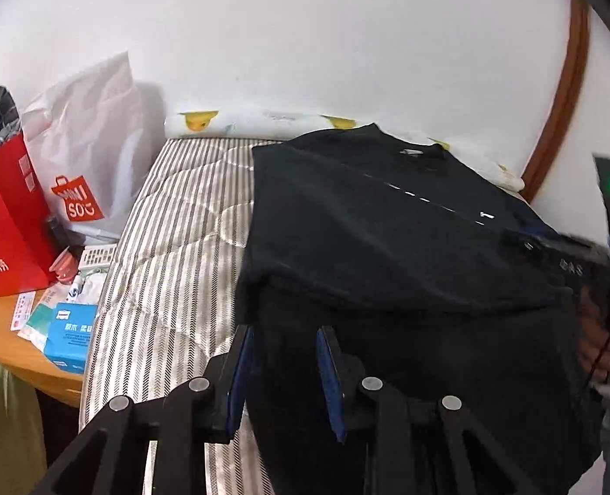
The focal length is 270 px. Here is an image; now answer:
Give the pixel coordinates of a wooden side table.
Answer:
(27, 354)

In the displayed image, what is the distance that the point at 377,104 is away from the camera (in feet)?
1.547

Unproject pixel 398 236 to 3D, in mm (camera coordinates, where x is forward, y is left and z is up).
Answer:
(290, -105, 14)

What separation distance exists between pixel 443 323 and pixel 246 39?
0.487 m

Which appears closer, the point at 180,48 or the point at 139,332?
the point at 139,332

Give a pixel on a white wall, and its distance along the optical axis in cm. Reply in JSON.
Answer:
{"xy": [288, 40], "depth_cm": 36.0}

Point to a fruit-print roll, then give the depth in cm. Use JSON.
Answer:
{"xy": [197, 121], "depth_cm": 38.0}

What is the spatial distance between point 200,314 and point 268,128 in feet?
1.103

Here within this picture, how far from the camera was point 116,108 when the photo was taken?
293mm

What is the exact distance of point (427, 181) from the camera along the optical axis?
421mm

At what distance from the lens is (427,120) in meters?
0.506

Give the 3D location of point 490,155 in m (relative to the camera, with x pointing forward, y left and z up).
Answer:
(0.588, -0.520, 0.263)

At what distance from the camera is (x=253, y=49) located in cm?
36.1

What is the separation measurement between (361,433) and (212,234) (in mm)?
232

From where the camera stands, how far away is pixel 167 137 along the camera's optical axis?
37.9cm

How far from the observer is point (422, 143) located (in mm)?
507

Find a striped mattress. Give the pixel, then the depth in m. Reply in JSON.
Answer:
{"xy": [175, 241], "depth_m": 0.240}

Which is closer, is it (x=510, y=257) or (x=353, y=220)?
(x=353, y=220)

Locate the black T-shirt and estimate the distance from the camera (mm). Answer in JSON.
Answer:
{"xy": [376, 233], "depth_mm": 279}

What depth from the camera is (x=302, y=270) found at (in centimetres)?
20.4

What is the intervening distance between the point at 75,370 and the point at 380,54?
0.714m

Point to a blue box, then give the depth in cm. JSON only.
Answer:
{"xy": [70, 341], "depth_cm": 22.7}

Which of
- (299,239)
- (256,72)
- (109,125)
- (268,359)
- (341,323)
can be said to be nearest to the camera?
(268,359)
